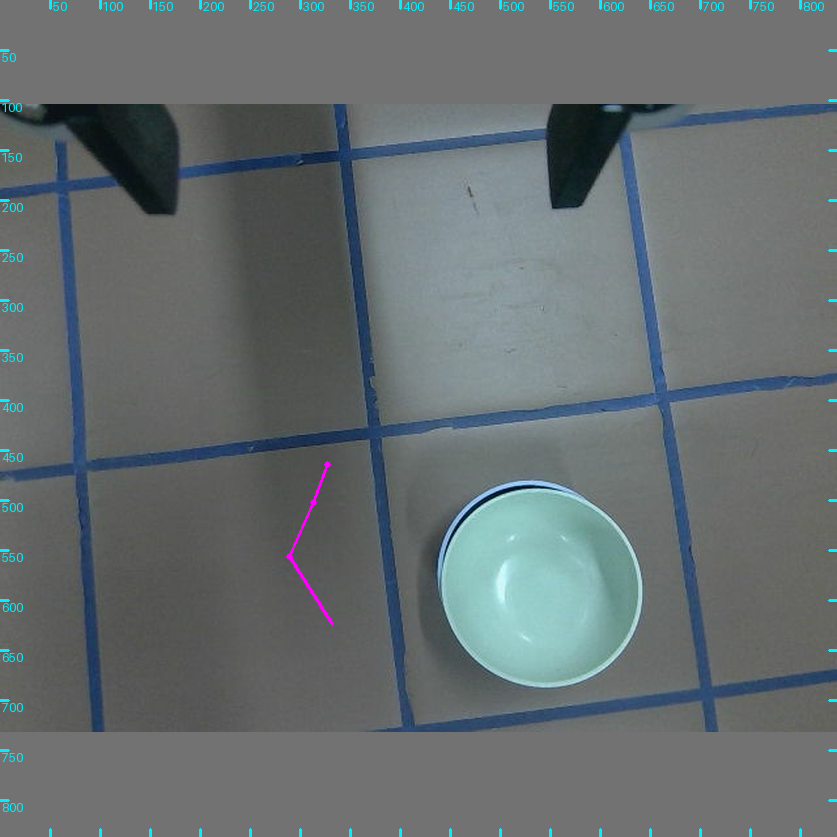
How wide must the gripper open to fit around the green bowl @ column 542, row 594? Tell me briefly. 0.144 metres
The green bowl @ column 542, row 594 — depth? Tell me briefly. 0.476 metres or so.
